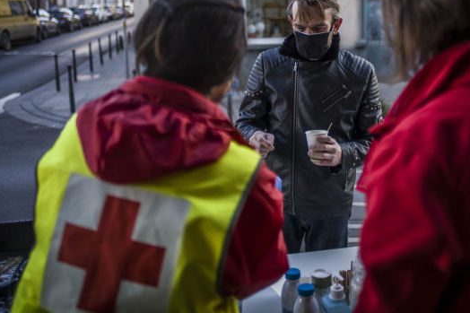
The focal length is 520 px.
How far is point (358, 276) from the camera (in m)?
1.987
